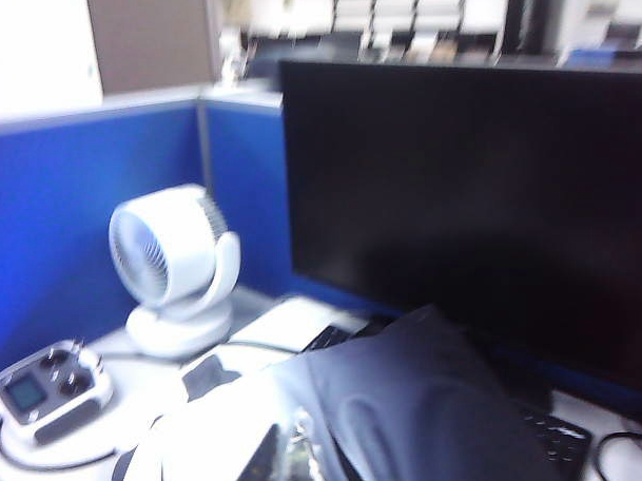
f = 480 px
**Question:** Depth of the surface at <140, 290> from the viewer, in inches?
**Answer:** 36.8 in

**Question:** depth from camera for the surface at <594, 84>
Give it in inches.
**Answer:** 18.7 in

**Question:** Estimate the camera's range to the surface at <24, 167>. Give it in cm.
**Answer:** 80.8 cm

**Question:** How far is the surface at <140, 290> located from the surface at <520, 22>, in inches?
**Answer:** 142.5 in

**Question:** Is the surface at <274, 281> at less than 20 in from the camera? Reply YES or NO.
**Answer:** NO

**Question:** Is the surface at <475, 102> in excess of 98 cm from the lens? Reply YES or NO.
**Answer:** NO

